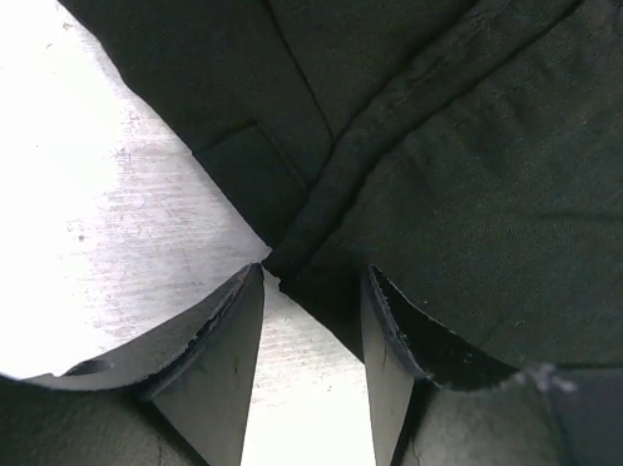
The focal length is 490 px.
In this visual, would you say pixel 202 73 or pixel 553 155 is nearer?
pixel 202 73

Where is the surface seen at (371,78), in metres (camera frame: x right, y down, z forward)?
(0.018, -0.046, 0.145)

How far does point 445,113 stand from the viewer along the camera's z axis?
0.498ft

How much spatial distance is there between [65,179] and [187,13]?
5.3 centimetres

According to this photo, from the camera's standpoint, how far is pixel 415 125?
0.500 ft

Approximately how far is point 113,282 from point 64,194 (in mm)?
29

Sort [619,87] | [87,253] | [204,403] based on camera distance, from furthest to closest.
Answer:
[619,87]
[87,253]
[204,403]

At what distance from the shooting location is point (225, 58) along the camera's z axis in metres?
0.13

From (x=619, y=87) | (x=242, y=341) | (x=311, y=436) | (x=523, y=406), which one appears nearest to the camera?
(x=523, y=406)

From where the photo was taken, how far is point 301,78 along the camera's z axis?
0.14 meters

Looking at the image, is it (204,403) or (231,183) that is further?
(231,183)

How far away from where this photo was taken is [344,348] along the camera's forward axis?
0.595 feet

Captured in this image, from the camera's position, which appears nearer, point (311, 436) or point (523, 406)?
point (523, 406)

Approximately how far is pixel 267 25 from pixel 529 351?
0.16 metres

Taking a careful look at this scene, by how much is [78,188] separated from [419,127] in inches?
3.90

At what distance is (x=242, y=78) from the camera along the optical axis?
0.443ft

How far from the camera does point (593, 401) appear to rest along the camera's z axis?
3.1cm

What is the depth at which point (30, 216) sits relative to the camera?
130 millimetres

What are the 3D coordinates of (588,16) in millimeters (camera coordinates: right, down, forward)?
(89, -70, 152)

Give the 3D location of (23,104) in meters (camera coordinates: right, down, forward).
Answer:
(-0.069, -0.031, 0.118)

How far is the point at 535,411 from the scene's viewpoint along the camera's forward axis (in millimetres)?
32

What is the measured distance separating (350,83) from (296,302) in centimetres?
7.2

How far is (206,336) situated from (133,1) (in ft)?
0.27
